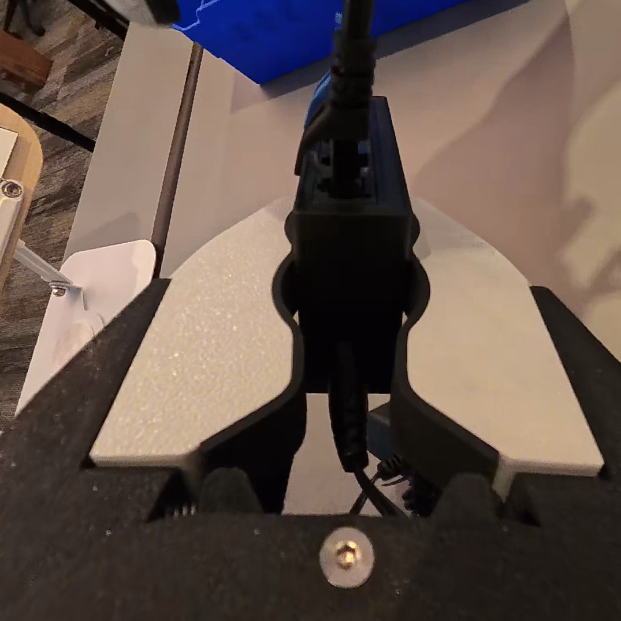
Query: What's the range from the camera to point (620, 163)?
(1) 505 millimeters (2) 1063 millimeters (3) 240 millimeters (4) 2238 millimeters
Result: (3) 240 millimeters
Query: What's the range from the camera to point (553, 309)?
(1) 400 millimeters (2) 186 millimeters (3) 86 millimeters
Result: (3) 86 millimeters
Query: What's the range from the camera to point (190, 126)?
(1) 493 millimeters (2) 226 millimeters
Result: (1) 493 millimeters
Query: What's the range from the camera to point (479, 26)?
(1) 93 millimeters (2) 309 millimeters (3) 51 millimeters (4) 170 millimeters
Result: (2) 309 millimeters
Query: What's the range from the camera to point (33, 96)?
(1) 5415 millimeters (2) 1383 millimeters (3) 10715 millimeters (4) 2737 millimeters
Result: (4) 2737 millimeters
